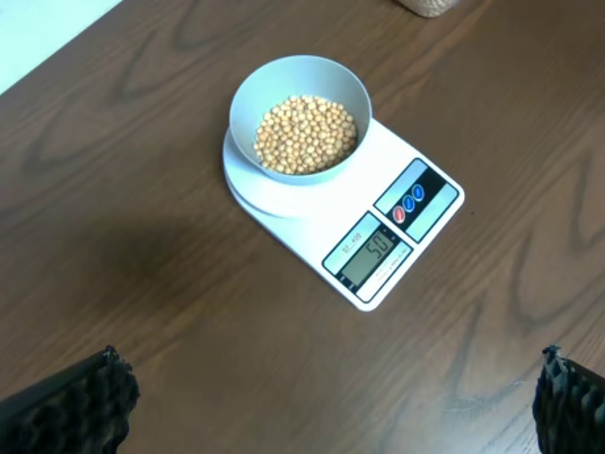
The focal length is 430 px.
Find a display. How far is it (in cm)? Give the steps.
Position in the image: (358, 269)
Endpoints: (349, 280), (386, 237)
Span in pixels = sqrt((386 - 349)**2 + (280 - 237)**2) = 57 px
Real span ~ 5.2 cm
Depth = focal length * real span / span in pixels = 430 * 5.2 / 57 = 39.2 cm
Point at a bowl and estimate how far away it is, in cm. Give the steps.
Position in the image: (297, 74)
Endpoints: (230, 120), (370, 120)
Span in pixels = 370 - 230 = 140 px
Real span ~ 12.1 cm
Depth = focal length * real span / span in pixels = 430 * 12.1 / 140 = 37.2 cm
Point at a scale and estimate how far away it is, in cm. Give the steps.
Position in the image: (358, 223)
Endpoints: (282, 242), (382, 125)
Span in pixels = sqrt((382 - 282)**2 + (242 - 125)**2) = 154 px
Real span ~ 15.4 cm
Depth = focal length * real span / span in pixels = 430 * 15.4 / 154 = 43.0 cm
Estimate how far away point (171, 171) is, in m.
0.44
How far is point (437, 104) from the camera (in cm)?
46.3
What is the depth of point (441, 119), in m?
0.46
